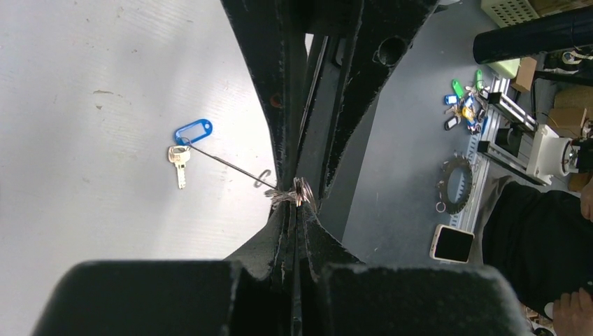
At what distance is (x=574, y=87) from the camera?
2931mm

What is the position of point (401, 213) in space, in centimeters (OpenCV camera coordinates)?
(20.5, 8.8, 61.5)

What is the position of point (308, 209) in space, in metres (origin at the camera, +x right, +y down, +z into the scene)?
(0.003, 0.016, 0.127)

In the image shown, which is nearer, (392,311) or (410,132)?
(392,311)

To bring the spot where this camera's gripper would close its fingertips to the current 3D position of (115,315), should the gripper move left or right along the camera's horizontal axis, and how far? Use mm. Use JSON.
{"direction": "left", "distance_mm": 17}

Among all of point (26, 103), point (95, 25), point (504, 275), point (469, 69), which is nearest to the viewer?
point (26, 103)

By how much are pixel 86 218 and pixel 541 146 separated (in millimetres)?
1091

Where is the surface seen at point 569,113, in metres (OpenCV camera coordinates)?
(2.649, -0.566, 2.953)

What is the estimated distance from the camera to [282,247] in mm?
89

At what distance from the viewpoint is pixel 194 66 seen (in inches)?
14.37

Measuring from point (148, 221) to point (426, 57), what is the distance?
0.573 meters

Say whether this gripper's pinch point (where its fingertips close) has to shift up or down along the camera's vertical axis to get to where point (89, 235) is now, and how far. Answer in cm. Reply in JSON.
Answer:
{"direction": "down", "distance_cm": 5.2}

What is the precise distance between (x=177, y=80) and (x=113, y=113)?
7.9 centimetres

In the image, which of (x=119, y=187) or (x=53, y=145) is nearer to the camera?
(x=53, y=145)

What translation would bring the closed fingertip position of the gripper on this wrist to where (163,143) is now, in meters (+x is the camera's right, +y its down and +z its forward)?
(-0.160, -0.050, 0.207)

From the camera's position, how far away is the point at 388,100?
556mm

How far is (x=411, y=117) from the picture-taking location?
59.9 cm

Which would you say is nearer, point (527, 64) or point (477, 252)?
point (477, 252)

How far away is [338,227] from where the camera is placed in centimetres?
52.4

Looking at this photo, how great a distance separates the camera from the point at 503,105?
75.7cm

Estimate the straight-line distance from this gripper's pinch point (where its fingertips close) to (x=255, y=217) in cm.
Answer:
29.5

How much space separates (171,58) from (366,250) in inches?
17.68

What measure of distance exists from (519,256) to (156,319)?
3.741 ft

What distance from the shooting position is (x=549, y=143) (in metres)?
0.884

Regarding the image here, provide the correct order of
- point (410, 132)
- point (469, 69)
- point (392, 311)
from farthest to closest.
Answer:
point (469, 69), point (410, 132), point (392, 311)

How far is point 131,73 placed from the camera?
33.0 cm

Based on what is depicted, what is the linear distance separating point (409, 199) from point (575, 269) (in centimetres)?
58.3
